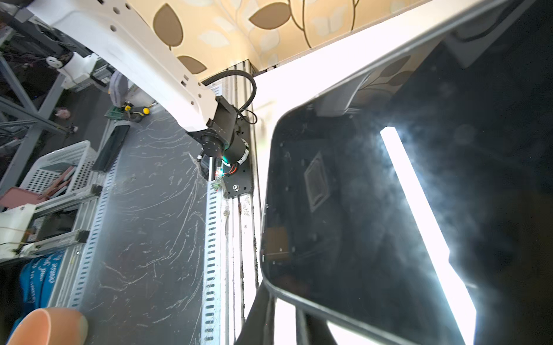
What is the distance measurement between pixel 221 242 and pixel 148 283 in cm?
18.7

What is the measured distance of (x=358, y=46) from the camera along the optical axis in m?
0.480

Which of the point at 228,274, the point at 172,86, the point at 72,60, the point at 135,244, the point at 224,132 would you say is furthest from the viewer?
the point at 72,60

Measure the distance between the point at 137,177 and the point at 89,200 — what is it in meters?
0.185

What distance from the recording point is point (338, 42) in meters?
0.509

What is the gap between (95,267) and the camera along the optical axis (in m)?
0.513

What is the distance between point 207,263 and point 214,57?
0.533 meters

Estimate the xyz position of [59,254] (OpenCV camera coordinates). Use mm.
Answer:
(-603, 214, 582)

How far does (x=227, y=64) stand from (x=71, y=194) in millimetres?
604

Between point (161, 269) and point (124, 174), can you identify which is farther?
point (124, 174)

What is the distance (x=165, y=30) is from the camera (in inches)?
20.61

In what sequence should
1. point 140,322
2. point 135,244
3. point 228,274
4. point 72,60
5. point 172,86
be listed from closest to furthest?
1. point 172,86
2. point 228,274
3. point 140,322
4. point 135,244
5. point 72,60

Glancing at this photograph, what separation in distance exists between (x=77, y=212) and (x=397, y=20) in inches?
40.27

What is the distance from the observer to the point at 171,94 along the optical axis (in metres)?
0.274

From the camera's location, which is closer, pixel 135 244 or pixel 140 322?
pixel 140 322

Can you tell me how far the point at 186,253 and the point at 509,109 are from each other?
49.2 centimetres

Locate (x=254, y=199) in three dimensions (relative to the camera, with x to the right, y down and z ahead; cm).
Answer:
(-4.5, 5.5, 42.6)

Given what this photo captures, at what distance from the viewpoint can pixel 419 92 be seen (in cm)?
6.9

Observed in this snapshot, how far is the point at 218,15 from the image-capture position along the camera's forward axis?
0.504m

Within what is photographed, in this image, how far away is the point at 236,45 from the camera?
57.1 centimetres

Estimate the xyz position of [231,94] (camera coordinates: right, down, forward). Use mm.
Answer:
(-127, -213, 573)

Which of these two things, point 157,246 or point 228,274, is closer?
point 228,274

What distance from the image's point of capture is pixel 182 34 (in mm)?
534
